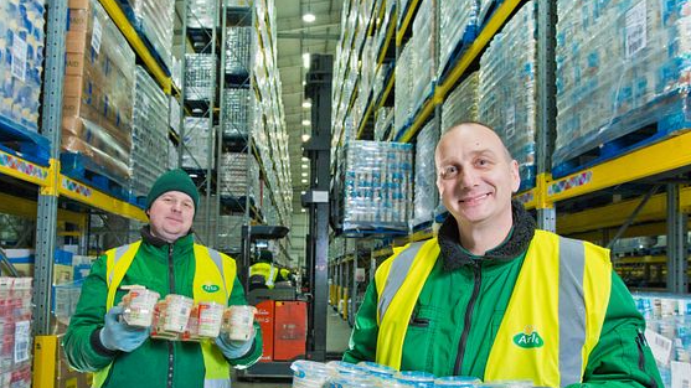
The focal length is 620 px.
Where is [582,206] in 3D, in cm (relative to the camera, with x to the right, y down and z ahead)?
(195, 10, 515)

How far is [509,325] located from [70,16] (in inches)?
141

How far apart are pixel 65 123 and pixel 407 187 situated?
14.4 feet

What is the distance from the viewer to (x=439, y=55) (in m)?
6.27

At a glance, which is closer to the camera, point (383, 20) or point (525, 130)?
point (525, 130)

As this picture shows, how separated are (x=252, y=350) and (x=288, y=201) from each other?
29.9 m

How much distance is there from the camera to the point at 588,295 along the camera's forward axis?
1.47 meters

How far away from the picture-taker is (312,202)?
894cm

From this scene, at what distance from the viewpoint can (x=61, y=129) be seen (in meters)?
3.79

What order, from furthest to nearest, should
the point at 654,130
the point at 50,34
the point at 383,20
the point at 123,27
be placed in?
1. the point at 383,20
2. the point at 123,27
3. the point at 50,34
4. the point at 654,130

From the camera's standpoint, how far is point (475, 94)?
498cm

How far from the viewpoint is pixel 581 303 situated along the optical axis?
1.47 metres

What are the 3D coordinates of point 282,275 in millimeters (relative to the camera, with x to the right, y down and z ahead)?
(-1207, 1564, 11843)

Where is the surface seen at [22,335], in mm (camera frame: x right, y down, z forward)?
(-1693, 743, 3242)

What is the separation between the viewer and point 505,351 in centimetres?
147

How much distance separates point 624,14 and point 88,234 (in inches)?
210

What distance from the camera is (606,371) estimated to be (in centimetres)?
147

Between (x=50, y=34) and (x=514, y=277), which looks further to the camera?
(x=50, y=34)

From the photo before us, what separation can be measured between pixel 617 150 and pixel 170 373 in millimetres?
2212

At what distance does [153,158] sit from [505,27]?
3.59 metres

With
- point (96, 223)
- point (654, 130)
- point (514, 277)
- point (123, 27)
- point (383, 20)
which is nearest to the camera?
point (514, 277)

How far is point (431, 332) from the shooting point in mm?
1591

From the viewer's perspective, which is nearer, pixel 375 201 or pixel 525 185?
pixel 525 185
